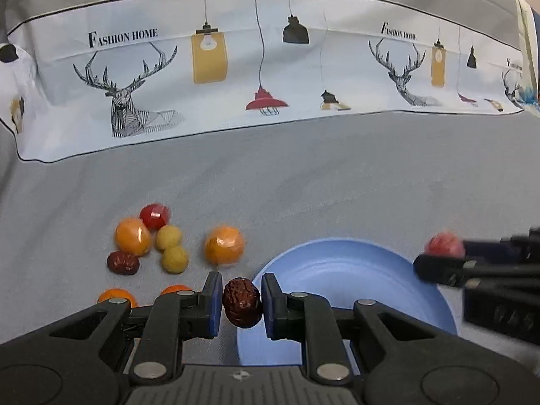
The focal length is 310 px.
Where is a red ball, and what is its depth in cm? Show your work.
Pixel: (154, 216)
Opposite edges: (147, 205), (163, 226)
Apparent size = sqrt((163 - 147)**2 + (226 - 205)**2) = 26 px
True size ~ 2.9 cm
Distance from the camera = focal length * true size / apparent size = 310 * 2.9 / 26 = 34.6 cm
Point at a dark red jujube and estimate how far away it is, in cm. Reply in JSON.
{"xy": [242, 302], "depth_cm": 13.0}
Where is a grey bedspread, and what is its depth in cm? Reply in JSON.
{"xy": [336, 184], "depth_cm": 40.4}
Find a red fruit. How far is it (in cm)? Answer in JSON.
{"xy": [444, 246], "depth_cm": 17.2}
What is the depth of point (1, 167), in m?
0.33
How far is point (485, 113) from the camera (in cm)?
64.7
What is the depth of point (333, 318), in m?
0.09
